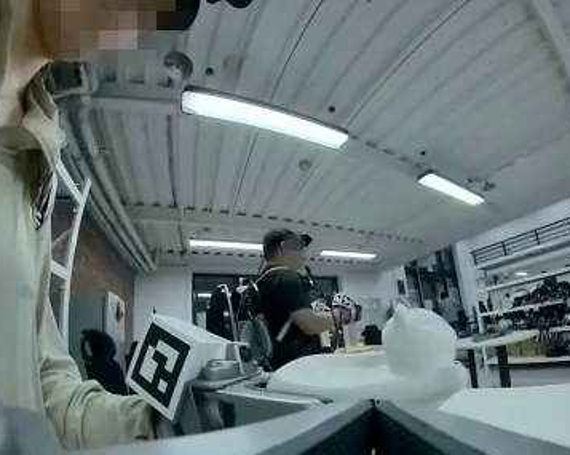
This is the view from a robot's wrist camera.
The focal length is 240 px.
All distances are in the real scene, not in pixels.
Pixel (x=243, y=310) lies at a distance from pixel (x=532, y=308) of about 12.6 feet.
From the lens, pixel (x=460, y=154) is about 7.5 feet away.
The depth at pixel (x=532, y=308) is 6.8 feet.
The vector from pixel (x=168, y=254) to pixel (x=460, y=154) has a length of 16.8 feet.
